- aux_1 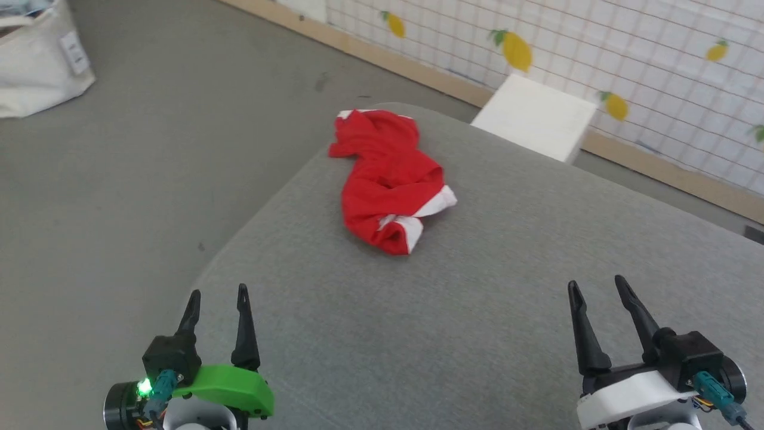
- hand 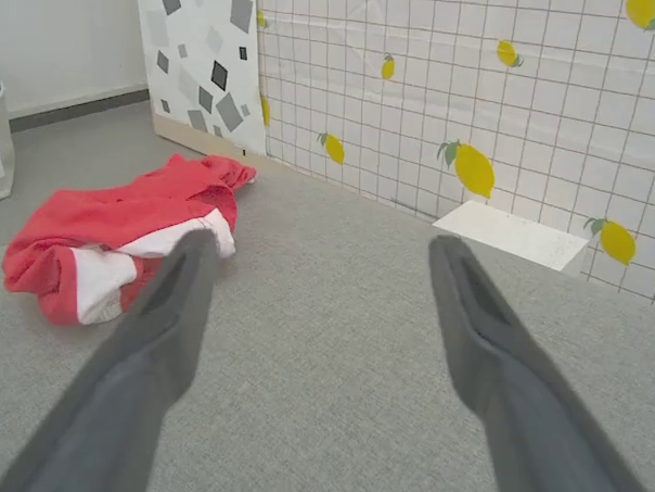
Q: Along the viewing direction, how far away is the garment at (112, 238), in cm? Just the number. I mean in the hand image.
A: 34.1
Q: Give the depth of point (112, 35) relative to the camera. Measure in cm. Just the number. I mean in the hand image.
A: 187.5
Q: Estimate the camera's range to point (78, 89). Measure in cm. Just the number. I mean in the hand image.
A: 187.7
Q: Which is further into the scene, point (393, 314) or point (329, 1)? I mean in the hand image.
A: point (329, 1)
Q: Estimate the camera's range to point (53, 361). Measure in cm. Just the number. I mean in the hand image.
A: 31.9
